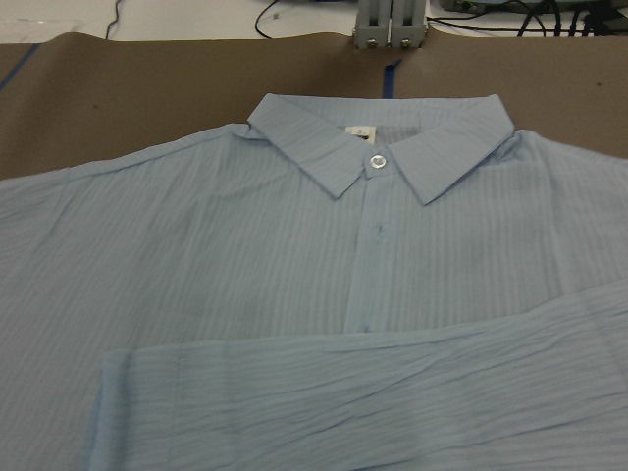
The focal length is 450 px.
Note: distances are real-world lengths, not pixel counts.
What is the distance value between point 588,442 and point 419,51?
359 mm

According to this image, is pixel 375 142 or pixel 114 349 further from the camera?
pixel 375 142

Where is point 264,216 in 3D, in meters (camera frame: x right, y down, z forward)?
(-0.038, -0.013, 0.339)

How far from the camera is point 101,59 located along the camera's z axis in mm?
489

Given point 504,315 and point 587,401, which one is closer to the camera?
point 587,401

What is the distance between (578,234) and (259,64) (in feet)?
1.079

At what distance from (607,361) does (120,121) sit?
1.388ft

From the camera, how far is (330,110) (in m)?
0.406

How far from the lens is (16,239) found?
34.3 cm

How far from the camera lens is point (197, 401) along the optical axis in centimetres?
25.8

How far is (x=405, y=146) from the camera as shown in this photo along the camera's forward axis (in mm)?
370

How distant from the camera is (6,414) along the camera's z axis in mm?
262

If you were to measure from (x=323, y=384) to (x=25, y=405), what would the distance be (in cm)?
17.5

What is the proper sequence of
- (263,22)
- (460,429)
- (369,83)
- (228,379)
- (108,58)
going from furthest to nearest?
(263,22), (108,58), (369,83), (228,379), (460,429)

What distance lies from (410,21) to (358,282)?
27.4cm

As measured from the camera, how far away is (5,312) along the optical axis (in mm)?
305

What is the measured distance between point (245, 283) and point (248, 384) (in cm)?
6.9

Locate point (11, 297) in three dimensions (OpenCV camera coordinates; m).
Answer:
(-0.210, 0.044, 0.312)

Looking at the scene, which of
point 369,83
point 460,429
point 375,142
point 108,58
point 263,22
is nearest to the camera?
point 460,429

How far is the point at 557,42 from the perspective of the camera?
442 mm

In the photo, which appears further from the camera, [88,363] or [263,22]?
[263,22]

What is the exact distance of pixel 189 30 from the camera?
2.362 feet

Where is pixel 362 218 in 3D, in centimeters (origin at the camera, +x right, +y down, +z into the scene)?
(3.4, -1.1, 32.9)
